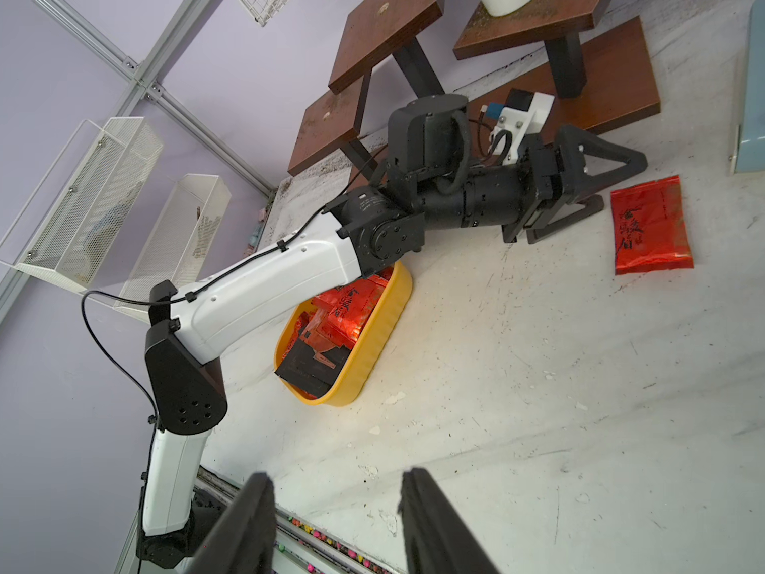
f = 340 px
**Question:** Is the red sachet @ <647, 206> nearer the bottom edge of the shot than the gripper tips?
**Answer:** no

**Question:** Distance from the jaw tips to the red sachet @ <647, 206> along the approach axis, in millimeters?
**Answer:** ~279 mm

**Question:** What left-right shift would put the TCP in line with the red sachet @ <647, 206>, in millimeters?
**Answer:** right 311 mm

